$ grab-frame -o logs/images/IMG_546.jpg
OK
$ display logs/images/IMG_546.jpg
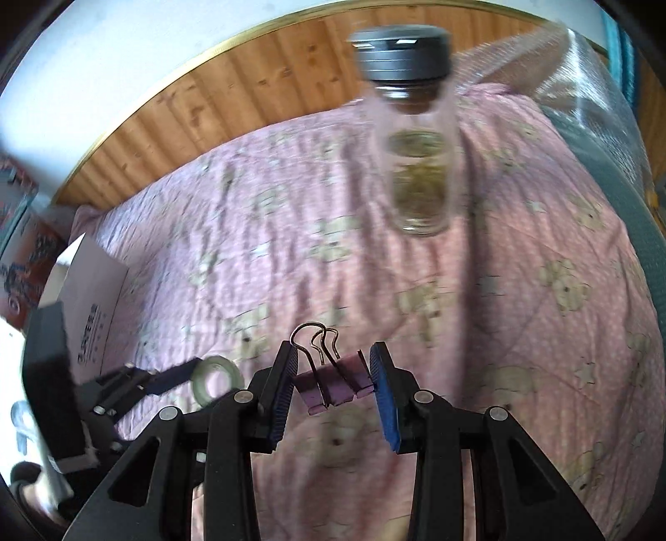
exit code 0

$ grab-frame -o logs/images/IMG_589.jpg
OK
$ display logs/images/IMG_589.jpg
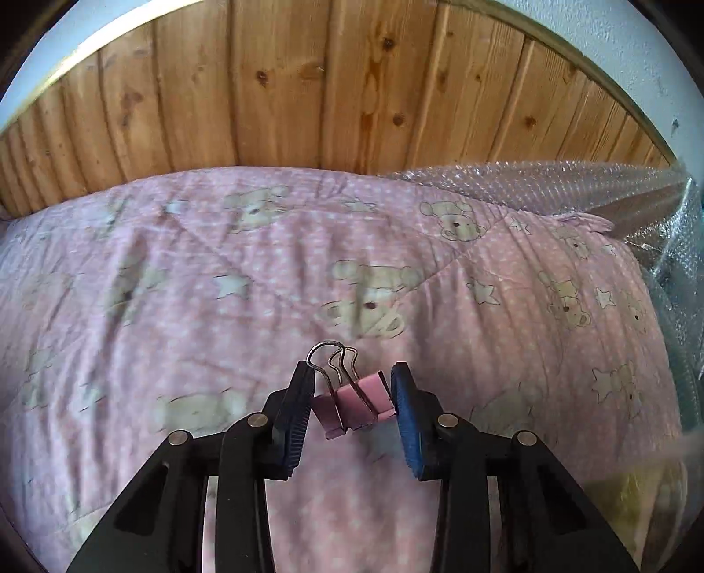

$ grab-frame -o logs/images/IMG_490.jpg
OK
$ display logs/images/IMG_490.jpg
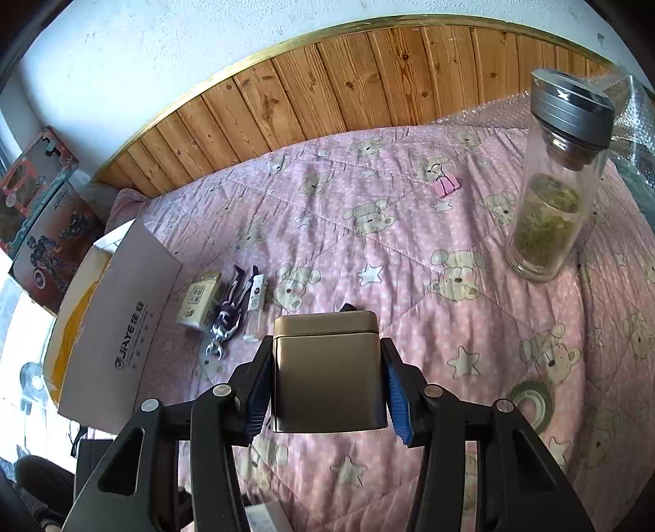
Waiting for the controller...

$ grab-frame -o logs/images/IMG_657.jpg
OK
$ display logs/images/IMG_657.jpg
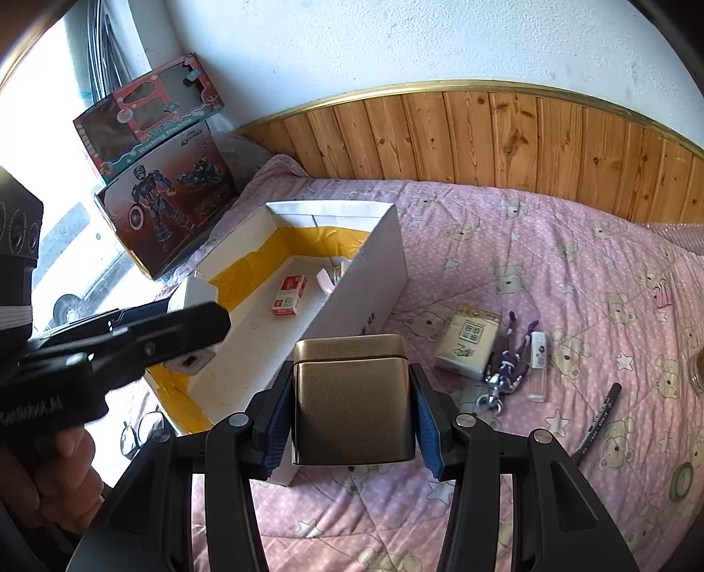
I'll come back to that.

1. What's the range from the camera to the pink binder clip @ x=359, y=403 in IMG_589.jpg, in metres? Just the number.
0.112
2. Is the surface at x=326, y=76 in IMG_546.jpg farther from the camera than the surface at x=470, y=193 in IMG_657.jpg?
No.
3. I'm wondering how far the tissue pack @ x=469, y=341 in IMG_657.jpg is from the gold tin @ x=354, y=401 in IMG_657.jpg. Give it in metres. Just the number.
0.201
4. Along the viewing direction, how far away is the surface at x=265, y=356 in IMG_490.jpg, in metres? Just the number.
0.098
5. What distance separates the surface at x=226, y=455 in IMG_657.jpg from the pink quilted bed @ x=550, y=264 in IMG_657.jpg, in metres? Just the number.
0.422
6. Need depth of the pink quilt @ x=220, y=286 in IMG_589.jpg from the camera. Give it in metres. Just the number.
0.163
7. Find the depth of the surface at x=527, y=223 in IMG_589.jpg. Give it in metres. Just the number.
0.256
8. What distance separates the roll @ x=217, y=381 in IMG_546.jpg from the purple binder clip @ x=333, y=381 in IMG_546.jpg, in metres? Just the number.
0.143
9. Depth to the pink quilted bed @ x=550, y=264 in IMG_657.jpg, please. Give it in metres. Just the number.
0.314
